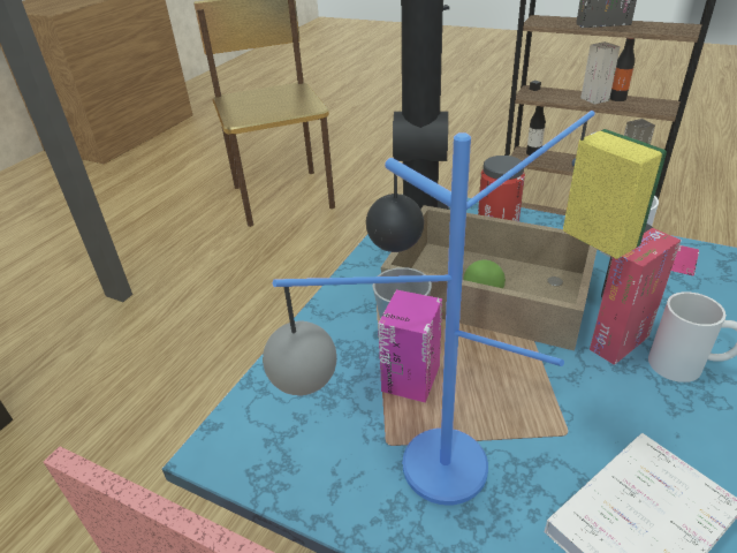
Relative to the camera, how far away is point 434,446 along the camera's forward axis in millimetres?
692

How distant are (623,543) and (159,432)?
139.4 centimetres

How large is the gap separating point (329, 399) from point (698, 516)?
0.443 m

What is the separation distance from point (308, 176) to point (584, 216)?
244.3 centimetres

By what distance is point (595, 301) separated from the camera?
0.915m

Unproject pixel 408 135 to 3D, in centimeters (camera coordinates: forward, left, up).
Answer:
(97.3, -6.7, 23.9)

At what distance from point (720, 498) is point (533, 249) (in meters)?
0.471

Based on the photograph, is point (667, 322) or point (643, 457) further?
point (667, 322)

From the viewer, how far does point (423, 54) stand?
90.8 centimetres

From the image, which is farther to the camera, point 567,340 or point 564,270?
point 564,270

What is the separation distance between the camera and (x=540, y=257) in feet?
3.218

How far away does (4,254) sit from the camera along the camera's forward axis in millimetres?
2464

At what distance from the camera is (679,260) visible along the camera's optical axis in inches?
38.88

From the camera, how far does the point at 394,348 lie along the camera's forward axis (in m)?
0.724

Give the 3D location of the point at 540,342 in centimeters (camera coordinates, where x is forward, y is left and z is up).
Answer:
(84.4, -25.3, -9.7)

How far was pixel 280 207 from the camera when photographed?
2666 millimetres

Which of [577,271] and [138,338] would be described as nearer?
[577,271]
